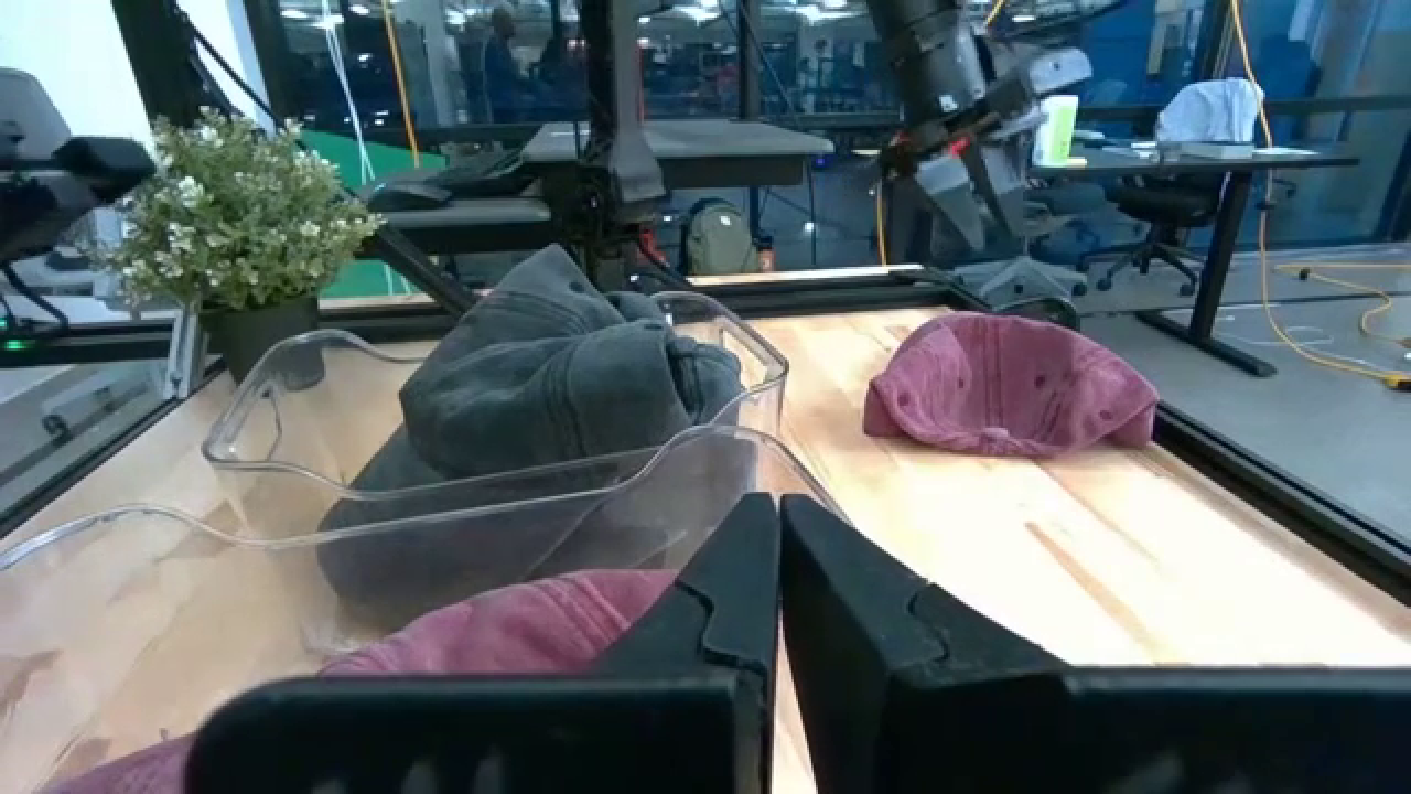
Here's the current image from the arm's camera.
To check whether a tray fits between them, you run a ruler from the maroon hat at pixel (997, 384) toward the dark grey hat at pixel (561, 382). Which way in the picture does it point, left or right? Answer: Left
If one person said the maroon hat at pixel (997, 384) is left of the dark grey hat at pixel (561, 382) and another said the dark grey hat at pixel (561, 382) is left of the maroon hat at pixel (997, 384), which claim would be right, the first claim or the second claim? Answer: The second claim
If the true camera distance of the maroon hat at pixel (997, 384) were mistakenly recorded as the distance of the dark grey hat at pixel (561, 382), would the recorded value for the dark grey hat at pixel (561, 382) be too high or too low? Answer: Too high
